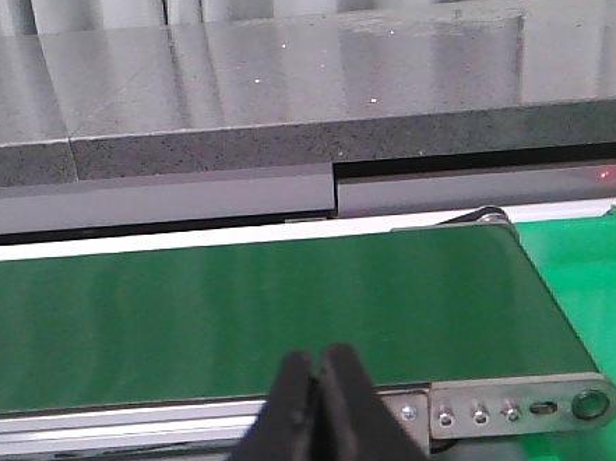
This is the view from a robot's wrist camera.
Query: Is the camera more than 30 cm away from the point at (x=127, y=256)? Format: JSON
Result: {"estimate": true}
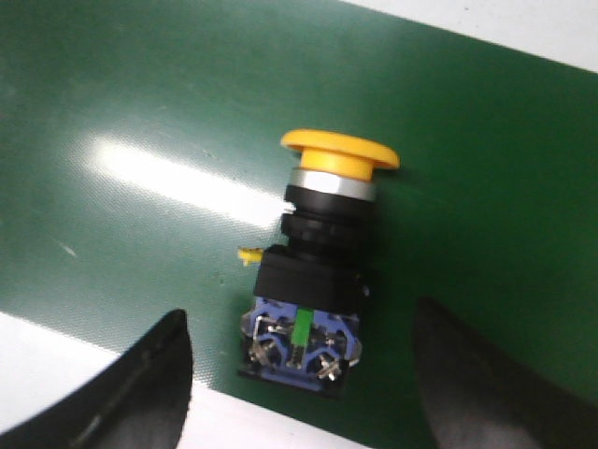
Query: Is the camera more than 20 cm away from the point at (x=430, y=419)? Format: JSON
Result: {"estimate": false}
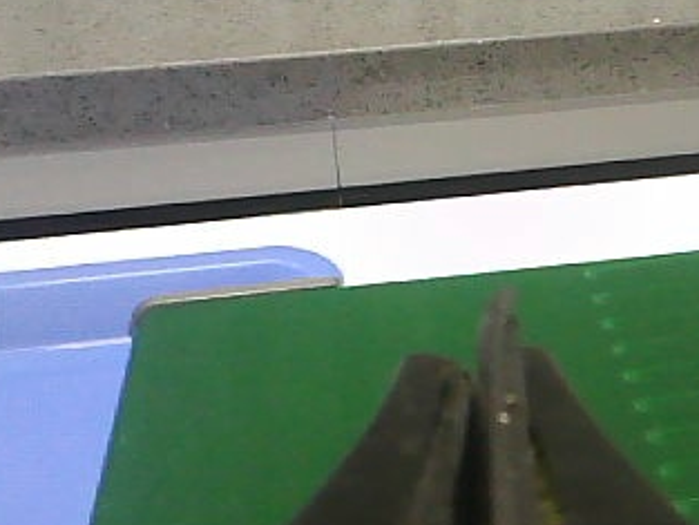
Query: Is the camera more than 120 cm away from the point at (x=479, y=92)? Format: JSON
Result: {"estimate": false}
